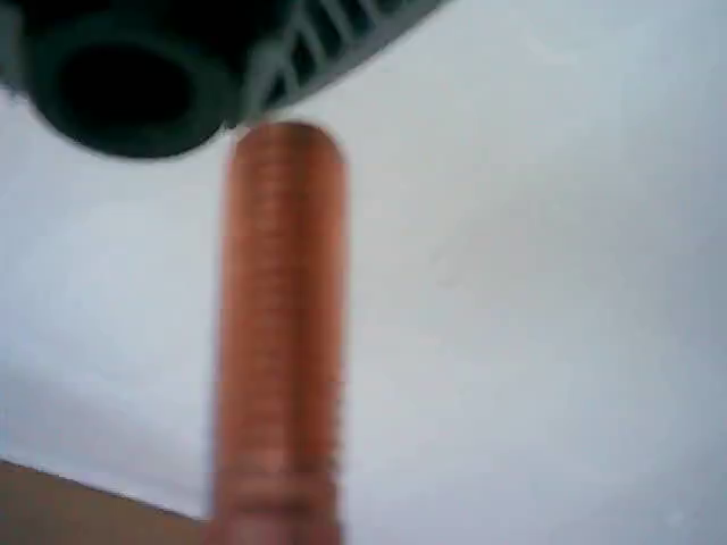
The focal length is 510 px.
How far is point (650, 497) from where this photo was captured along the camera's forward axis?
7.71 inches

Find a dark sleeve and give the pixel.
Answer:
[122,89]
